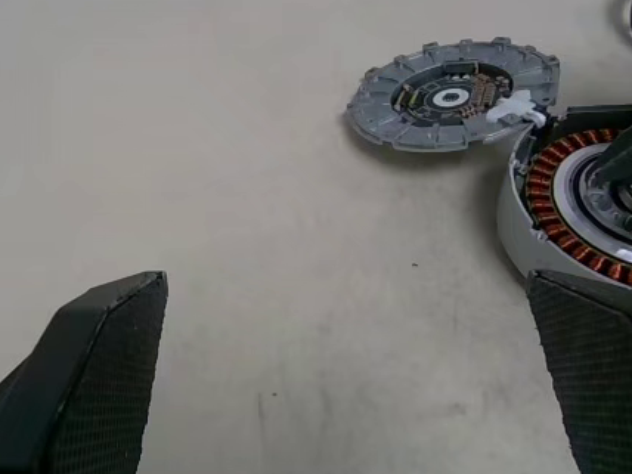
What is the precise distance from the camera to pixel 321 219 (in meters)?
0.241

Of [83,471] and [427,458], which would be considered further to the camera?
[427,458]

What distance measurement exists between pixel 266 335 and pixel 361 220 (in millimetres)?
63

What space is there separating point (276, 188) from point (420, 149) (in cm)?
6.2

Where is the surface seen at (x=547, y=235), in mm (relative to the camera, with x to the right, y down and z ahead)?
(79, -1, 205)

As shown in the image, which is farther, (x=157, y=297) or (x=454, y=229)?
(x=454, y=229)

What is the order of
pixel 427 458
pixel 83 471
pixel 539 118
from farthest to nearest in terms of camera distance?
pixel 539 118 → pixel 427 458 → pixel 83 471

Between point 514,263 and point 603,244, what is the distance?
0.033 metres

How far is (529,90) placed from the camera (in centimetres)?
24.7

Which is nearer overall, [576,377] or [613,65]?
[576,377]

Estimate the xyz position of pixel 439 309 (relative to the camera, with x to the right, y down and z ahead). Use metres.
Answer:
(0.044, 0.026, 0.215)

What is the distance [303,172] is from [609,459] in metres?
0.192

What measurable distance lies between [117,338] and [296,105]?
221mm

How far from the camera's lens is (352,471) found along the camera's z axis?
0.591ft

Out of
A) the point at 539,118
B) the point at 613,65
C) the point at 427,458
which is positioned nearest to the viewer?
the point at 427,458

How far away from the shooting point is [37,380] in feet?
0.210

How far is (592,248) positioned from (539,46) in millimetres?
145

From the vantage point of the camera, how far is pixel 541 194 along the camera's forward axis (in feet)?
0.708

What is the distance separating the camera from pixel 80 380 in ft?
0.210

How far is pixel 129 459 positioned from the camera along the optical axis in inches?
3.17

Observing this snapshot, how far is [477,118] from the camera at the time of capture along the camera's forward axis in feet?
0.795

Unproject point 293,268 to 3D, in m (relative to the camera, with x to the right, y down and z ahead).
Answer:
(-0.009, 0.012, 0.227)

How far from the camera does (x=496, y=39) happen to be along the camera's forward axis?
288 millimetres
